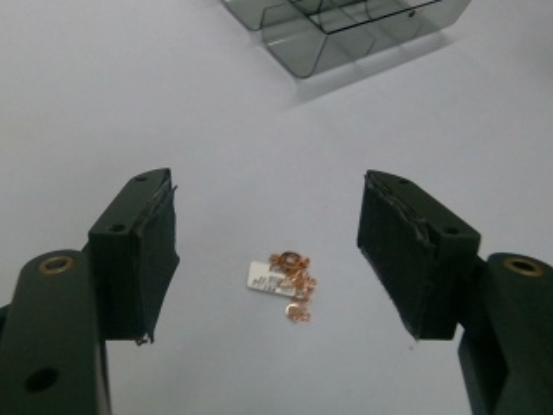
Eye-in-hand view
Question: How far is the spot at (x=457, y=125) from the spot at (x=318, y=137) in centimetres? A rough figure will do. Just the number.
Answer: 12

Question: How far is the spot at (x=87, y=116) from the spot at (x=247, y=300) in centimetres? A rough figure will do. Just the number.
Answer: 14

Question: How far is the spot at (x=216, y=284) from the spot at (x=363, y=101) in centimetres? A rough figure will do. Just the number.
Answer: 18

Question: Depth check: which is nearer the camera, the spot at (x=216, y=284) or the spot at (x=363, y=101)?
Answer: spot at (x=216, y=284)

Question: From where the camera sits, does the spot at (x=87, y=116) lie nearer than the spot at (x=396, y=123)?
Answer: Yes.

